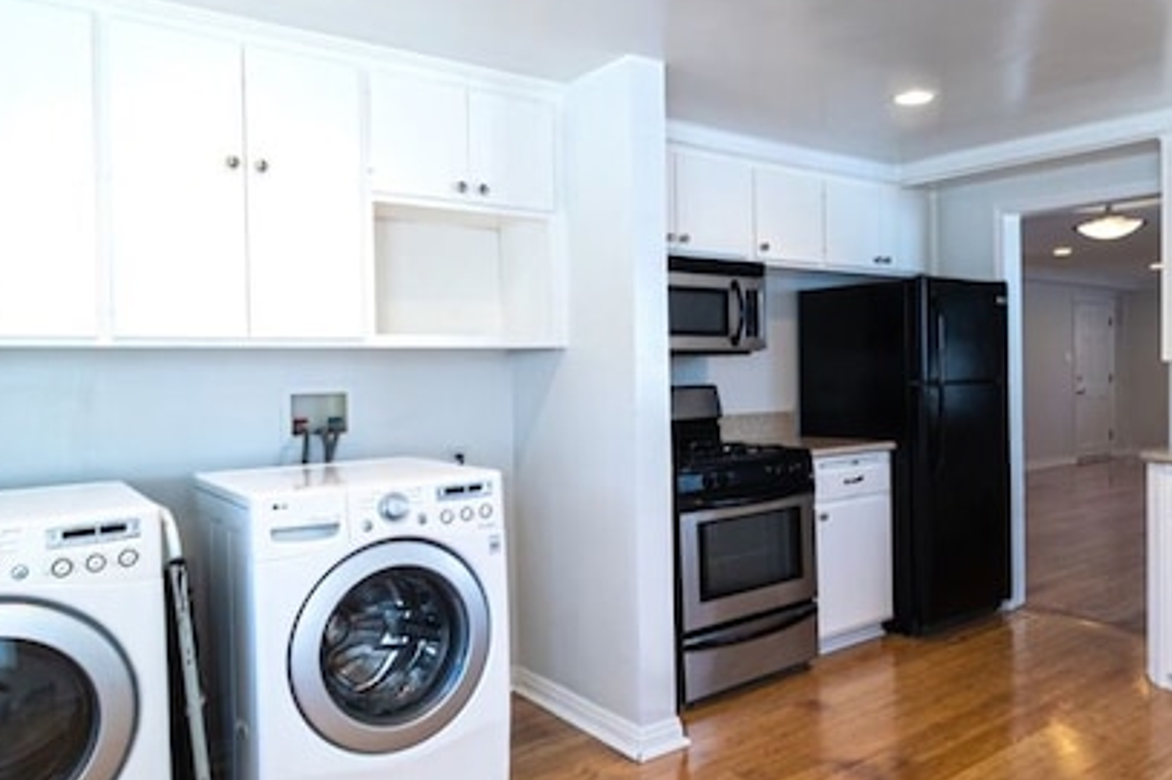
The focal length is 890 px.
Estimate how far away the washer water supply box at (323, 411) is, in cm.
303.5
